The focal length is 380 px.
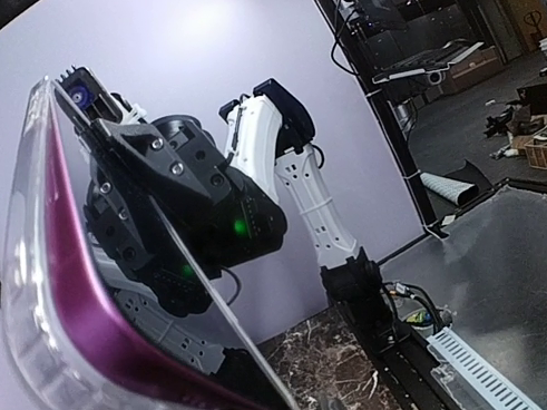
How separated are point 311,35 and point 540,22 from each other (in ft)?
20.299

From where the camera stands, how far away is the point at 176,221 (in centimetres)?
20.3

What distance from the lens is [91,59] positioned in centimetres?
73.4

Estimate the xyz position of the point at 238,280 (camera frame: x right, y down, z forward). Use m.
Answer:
(-0.075, 0.164, 0.824)

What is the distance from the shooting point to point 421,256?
2.580 ft

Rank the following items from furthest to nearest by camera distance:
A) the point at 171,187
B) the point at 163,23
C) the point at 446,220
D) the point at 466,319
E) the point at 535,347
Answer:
the point at 446,220
the point at 163,23
the point at 466,319
the point at 535,347
the point at 171,187

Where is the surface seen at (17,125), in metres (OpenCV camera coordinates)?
(-0.591, -0.188, 0.734)

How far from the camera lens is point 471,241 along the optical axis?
2.380 feet

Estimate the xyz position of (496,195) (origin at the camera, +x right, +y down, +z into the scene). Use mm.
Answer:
(560, -26, 851)

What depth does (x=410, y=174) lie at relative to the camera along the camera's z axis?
2.716ft

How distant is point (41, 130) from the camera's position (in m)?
0.078

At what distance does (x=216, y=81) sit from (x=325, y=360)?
1.929 ft

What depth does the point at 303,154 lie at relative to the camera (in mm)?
559

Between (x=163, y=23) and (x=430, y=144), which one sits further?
(x=430, y=144)

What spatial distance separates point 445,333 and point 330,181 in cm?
42.3

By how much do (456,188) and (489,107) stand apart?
2.468 m

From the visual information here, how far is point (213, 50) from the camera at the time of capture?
0.762 meters

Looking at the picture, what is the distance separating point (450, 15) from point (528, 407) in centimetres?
558.4

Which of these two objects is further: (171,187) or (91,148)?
(171,187)

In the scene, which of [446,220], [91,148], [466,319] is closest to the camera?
[91,148]

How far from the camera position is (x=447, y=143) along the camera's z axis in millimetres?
4497

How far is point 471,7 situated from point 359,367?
5.758 metres

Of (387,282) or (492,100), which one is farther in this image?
(492,100)
